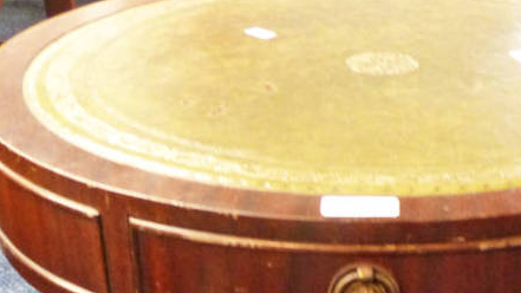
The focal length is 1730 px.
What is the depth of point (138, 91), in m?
1.310
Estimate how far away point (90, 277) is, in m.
1.222
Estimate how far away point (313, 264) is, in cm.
115.0
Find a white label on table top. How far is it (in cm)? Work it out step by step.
Location: (359, 206)
Endpoints: (321, 206), (398, 206)
Span in pixels = 398 - 321 = 77 px
Actual span ~ 5.1 cm
Distance from the camera = focal length * actual span / span in pixels = 1730 * 5.1 / 77 = 114.6 cm
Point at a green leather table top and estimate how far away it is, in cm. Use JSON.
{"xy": [373, 86], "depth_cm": 132.4}
